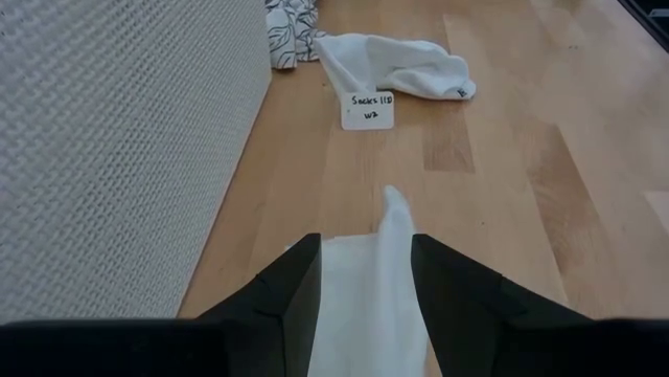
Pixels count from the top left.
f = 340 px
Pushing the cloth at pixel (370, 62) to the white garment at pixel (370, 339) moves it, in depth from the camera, closer
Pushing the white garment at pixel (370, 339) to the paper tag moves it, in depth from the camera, farther
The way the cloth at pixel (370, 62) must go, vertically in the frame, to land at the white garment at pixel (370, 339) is down.
